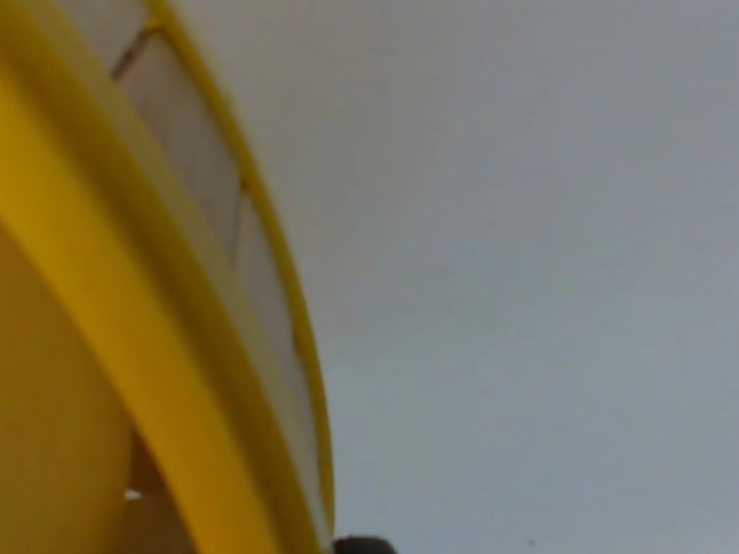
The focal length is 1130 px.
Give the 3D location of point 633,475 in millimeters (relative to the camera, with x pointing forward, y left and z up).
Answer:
(292, -66, -50)

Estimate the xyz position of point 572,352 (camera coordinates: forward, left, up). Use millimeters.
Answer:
(287, -50, -19)

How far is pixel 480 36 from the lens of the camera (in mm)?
277

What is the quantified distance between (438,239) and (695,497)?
3.63 inches

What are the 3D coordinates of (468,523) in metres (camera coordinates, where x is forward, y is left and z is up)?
(0.292, -0.025, -0.063)

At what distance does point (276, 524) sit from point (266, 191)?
208mm

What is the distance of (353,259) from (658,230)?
2.91 inches

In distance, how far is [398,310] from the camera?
0.933 ft

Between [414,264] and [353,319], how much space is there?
2.0 cm

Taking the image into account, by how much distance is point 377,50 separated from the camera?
0.276 m

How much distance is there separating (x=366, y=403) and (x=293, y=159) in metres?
0.064

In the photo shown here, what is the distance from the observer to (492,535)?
0.292 m

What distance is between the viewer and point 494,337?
286 millimetres

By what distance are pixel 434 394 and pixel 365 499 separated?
0.107ft

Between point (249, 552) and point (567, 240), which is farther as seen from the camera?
point (567, 240)

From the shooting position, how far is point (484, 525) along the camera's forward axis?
0.292m

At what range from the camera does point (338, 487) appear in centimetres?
29.0

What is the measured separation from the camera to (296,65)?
0.904 ft

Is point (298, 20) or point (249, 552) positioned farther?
point (298, 20)

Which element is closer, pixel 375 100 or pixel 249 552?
pixel 249 552

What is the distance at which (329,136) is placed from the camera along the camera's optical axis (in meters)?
0.278
